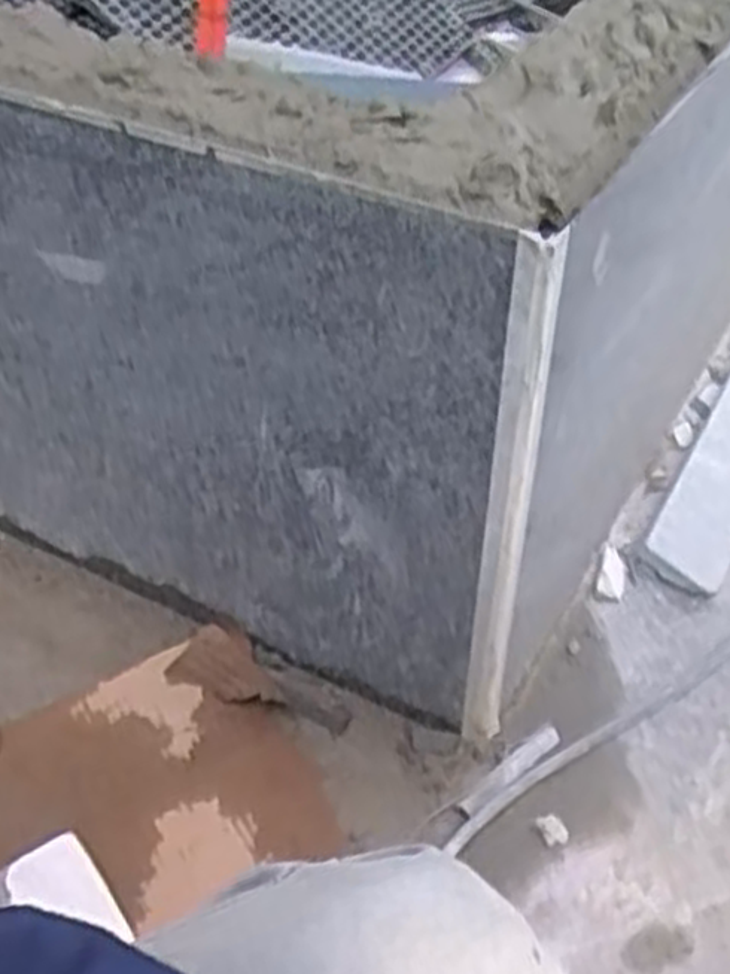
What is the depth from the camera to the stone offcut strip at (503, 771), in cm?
75.1
